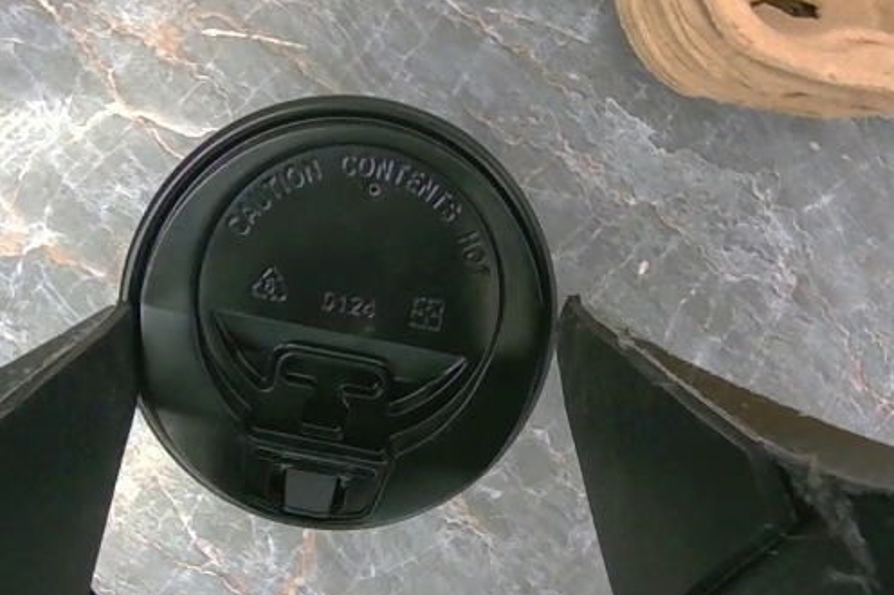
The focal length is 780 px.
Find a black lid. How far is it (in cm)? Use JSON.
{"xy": [341, 292], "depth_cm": 14.7}
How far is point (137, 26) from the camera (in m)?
0.26
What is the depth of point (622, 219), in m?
0.27
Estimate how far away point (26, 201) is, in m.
0.26
